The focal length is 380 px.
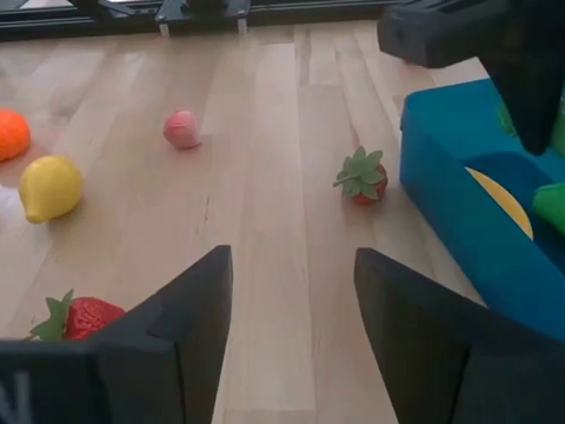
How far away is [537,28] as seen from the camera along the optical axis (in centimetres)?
17.3

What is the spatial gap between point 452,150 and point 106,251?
27.3 cm

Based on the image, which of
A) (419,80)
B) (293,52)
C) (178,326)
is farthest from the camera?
(293,52)

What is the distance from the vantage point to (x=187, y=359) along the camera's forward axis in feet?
0.20

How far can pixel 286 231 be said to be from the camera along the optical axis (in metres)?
0.28

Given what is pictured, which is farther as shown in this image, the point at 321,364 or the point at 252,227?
the point at 252,227

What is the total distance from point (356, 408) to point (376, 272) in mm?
137

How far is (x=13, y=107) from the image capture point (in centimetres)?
40.8

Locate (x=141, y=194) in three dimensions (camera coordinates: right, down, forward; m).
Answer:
(-0.116, -0.014, 0.307)

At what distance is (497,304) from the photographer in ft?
0.75

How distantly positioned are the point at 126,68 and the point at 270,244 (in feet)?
1.08

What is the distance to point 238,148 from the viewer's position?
344 millimetres

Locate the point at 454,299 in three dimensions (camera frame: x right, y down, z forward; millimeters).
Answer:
(34, 17, 77)

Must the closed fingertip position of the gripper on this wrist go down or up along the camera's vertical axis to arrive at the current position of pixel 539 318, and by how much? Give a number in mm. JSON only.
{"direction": "down", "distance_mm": 35}

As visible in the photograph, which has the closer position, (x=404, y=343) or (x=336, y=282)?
(x=404, y=343)

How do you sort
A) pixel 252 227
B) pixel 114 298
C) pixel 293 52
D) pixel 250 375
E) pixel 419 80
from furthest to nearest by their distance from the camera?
pixel 293 52 > pixel 419 80 > pixel 252 227 > pixel 114 298 > pixel 250 375

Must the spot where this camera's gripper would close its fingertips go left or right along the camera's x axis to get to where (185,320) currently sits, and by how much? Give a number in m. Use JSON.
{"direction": "left", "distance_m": 0.019}

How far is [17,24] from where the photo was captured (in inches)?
20.77

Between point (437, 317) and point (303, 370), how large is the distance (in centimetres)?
15.7

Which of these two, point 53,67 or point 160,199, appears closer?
point 160,199

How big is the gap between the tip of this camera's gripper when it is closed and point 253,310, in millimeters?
135

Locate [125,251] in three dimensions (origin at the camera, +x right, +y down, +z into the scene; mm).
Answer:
(-113, 28, 269)

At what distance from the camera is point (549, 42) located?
0.581ft

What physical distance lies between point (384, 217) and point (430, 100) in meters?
0.09

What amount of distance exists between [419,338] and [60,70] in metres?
0.54

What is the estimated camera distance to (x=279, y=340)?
223 millimetres

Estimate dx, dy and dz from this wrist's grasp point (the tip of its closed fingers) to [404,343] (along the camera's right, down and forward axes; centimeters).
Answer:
(2.2, 0.9, -2.8)
